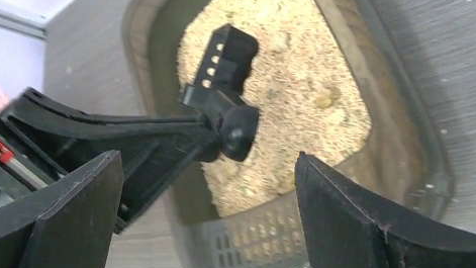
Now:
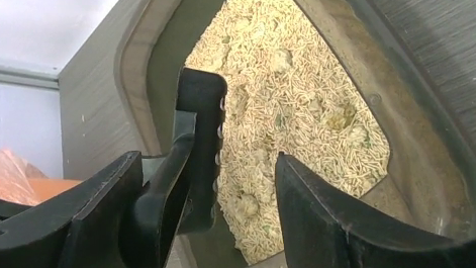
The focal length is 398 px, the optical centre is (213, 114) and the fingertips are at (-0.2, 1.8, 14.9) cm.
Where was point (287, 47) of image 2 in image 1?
[287, 29]
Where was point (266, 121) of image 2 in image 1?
[258, 94]
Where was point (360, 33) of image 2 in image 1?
[359, 26]
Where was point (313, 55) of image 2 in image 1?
[310, 40]
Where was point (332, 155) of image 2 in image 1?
[314, 130]
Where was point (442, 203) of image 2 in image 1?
[406, 175]
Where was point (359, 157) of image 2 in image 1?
[337, 134]
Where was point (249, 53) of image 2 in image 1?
[250, 29]
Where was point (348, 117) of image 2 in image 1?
[333, 99]
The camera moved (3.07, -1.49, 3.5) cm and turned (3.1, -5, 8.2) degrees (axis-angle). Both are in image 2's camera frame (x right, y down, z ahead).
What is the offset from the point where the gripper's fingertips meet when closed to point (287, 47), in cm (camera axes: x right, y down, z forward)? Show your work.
In image 1: (287, 29)
Lens distortion: small
With the camera's turn undone = (287, 29) rotated by (-3.1, 5, -8.2) degrees = (311, 38)
Shift in x = 311 - 287 = 24 px
Pixels from centre = 311 - 213 = 98 px
Depth = (focal length · move right - pixels from centre · move ahead) / shift = (398 · 3.07 - 98 · 3.5) / 24 = (1221.86 - 343) / 24 = 878.86 / 24 = 36.6 cm
Right of the camera = (x - centre x) · depth / focal length = (287 - 213) · 36.6 / 398 = 6.8 cm
Down from the camera = (y - centre y) · depth / focal length = (47 - 114) · 36.6 / 398 = -6.2 cm
From the fingertips = (right, down, depth) - fingertips = (6.8, -6.2, 36.6) - (-0.2, 1.8, 14.9) = (7.0, -8.0, 21.7) cm
Is that point where the fingertips would close? no
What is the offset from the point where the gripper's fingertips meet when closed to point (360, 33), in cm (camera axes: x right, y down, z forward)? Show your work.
In image 1: (359, 26)
Lens distortion: small
With the camera's turn undone = (359, 26) rotated by (-3.1, 5, -8.2) degrees = (385, 23)
Shift in x = 385 - 360 = 25 px
Pixels from centre = 385 - 213 = 172 px
Depth = (focal length · move right - pixels from centre · move ahead) / shift = (398 · 3.07 - 172 · 3.5) / 25 = (1221.86 - 602) / 25 = 619.86 / 25 = 24.8 cm
Right of the camera = (x - centre x) · depth / focal length = (360 - 213) · 24.8 / 398 = 9.2 cm
Down from the camera = (y - centre y) · depth / focal length = (33 - 114) · 24.8 / 398 = -5.0 cm
From the fingertips = (right, down, depth) - fingertips = (9.2, -5.0, 24.8) - (-0.2, 1.8, 14.9) = (9.4, -6.8, 9.9) cm
Is that point where the fingertips would close? no
